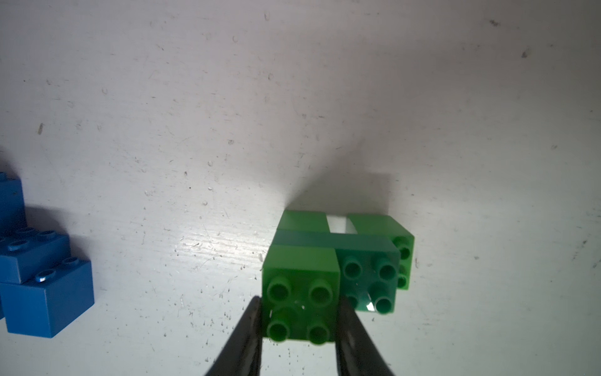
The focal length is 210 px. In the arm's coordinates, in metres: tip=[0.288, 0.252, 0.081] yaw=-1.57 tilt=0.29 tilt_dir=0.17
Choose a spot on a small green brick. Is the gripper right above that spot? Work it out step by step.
Small green brick: at (303, 217)
Spot straight below the gripper: (300, 306)
Error right in the picture: about 0.000 m
Error up in the picture: about 0.020 m
Picture right, in the arm's axes = (cos(yaw), sin(yaw)) = (cos(-1.57), sin(-1.57)) = (0.001, -1.000)
Picture up, in the arm's axes = (-sin(yaw), cos(yaw)) = (1.000, 0.001)
Move = error right * picture right + error up * picture up = 0.000 * (0.001, -1.000) + 0.020 * (1.000, 0.001) = (0.020, 0.000) m
New position = tip + move = (0.288, 0.252) + (0.020, 0.000) = (0.308, 0.252) m
Length of the move = sqrt(0.020^2 + 0.000^2) = 0.02000 m
Lined up (within 0.02 m)? 0.02000 >= 0.02, so no
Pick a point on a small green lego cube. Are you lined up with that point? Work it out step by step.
Small green lego cube: at (301, 270)
Spot straight below the gripper: (300, 306)
Error right in the picture: about 0.001 m
Error up in the picture: about 0.020 m
Picture right, in the arm's axes = (cos(yaw), sin(yaw)) = (cos(-1.57), sin(-1.57)) = (0.001, -1.000)
Picture up, in the arm's axes = (-sin(yaw), cos(yaw)) = (1.000, 0.001)
Move = error right * picture right + error up * picture up = 0.001 * (0.001, -1.000) + 0.020 * (1.000, 0.001) = (0.020, -0.001) m
New position = tip + move = (0.288, 0.252) + (0.020, -0.001) = (0.308, 0.251) m
Length of the move = sqrt(0.020^2 + (-0.001)^2) = 0.02002 m
Lined up (within 0.02 m)? 0.02002 >= 0.02, so no
